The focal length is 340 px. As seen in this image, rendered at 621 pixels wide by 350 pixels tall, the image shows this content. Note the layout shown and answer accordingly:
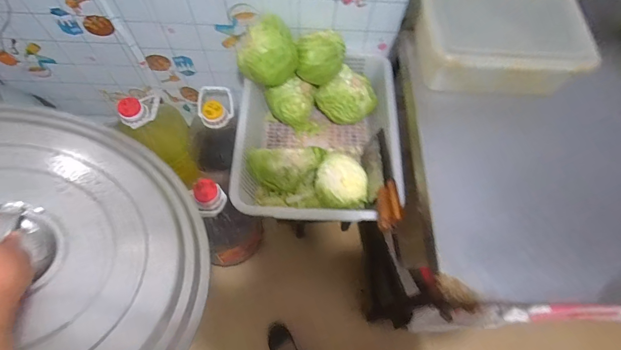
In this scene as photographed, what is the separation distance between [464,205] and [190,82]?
1.012 m

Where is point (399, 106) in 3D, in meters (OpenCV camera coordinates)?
(0.257, -0.196, 0.973)

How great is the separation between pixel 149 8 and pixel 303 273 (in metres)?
0.980

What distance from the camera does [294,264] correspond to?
1.261 m

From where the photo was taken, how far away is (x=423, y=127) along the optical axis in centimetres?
95.0

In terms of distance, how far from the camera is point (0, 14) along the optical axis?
908 millimetres

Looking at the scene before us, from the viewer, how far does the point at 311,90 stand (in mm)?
1001

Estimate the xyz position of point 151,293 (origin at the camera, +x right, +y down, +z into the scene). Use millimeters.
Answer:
(-226, 168, 481)

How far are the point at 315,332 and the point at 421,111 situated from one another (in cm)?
84.7

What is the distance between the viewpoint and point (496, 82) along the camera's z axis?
2.827ft

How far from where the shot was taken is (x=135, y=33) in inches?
39.43

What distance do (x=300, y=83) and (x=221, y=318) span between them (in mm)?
858

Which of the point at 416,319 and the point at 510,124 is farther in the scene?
the point at 416,319

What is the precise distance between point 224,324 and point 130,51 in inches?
38.14

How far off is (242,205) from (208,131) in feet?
1.533

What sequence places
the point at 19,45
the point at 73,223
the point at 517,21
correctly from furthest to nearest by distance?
the point at 19,45, the point at 517,21, the point at 73,223

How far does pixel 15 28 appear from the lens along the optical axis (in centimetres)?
96.1

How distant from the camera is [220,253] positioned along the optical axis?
1.214 meters

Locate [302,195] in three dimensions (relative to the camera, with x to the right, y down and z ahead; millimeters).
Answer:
(-22, 55, 920)

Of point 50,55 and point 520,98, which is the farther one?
point 50,55

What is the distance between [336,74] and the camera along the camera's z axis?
0.957m

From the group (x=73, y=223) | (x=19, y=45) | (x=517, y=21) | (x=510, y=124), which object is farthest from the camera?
(x=19, y=45)
